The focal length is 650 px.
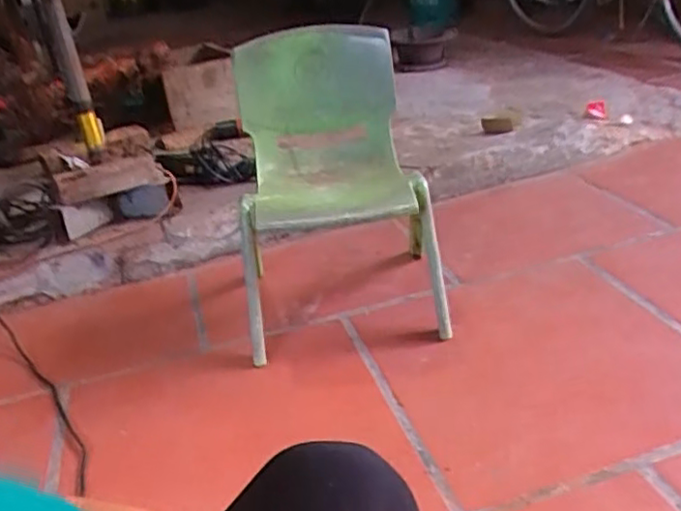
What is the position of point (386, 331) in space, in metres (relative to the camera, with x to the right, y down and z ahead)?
(0.084, 0.139, 1.190)

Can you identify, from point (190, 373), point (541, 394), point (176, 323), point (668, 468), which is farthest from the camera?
point (176, 323)

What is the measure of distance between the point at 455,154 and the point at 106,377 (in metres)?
1.08

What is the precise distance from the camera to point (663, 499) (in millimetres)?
813

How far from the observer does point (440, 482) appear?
0.87 metres

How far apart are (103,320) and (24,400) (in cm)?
25.1

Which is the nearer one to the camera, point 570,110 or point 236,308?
point 236,308

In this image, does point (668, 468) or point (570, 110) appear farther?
point (570, 110)

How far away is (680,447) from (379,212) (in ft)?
1.79

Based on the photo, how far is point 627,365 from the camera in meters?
1.03

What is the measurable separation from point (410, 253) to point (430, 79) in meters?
1.57

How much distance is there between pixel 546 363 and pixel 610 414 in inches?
5.19

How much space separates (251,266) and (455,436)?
437mm

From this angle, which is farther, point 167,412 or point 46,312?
point 46,312

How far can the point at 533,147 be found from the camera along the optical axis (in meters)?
1.82

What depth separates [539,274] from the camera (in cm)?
128.2

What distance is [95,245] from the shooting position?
1367 millimetres

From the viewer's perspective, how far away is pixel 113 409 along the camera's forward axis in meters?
1.02

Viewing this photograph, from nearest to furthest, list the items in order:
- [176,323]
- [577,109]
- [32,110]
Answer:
1. [176,323]
2. [32,110]
3. [577,109]

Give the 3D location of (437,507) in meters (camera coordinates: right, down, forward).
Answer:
(0.125, 0.323, 0.832)

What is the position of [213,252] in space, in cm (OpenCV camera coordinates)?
(-27.6, -0.7, 141.0)

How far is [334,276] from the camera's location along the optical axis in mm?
1481

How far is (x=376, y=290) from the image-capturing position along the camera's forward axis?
4.313 feet
